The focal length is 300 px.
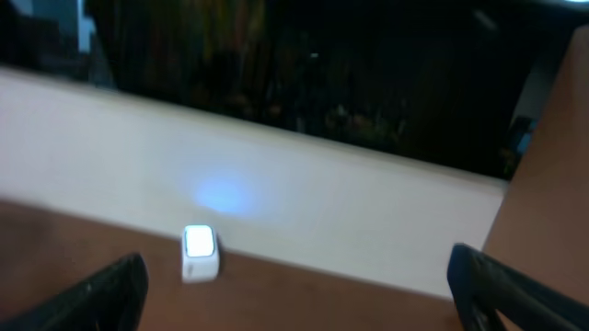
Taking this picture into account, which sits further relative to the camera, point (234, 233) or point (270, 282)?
point (234, 233)

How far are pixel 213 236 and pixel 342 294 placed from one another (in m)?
0.388

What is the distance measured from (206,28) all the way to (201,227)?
516mm

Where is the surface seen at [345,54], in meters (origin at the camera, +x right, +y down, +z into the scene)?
(0.128, -0.260, 0.708)

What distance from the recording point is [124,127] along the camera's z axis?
794mm

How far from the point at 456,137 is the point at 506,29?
25.6cm

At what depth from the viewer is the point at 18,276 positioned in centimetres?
66.3

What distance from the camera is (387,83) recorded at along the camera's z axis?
719mm

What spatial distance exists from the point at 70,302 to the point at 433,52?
30.81 inches

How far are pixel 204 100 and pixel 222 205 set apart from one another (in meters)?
0.293

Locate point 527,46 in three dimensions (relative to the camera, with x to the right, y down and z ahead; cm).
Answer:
(53.0, -26.5, 66.3)

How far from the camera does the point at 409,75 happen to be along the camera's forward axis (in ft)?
2.325

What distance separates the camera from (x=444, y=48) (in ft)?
2.237

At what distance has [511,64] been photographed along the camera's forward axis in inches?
26.72

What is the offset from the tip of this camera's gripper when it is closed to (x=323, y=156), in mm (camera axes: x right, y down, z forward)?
(83, -54, 687)

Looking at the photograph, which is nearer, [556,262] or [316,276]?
[556,262]

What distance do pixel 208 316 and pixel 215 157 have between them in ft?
1.265

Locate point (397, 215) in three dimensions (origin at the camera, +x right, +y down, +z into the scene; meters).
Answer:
(0.290, 0.142, 0.822)

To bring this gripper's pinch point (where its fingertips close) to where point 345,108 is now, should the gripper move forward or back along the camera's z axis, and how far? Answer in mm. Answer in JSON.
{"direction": "forward", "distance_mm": 656}

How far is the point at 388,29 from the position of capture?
681 mm

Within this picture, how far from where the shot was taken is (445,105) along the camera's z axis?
723mm

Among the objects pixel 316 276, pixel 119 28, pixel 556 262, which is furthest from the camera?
pixel 316 276

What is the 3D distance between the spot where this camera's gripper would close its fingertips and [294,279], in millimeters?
796

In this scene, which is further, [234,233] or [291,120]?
[234,233]

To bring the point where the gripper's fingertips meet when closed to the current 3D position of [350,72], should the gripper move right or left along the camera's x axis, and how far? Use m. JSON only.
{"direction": "right", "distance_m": 0.141}

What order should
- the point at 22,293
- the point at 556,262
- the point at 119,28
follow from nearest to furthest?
the point at 556,262
the point at 22,293
the point at 119,28

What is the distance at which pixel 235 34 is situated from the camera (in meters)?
0.715
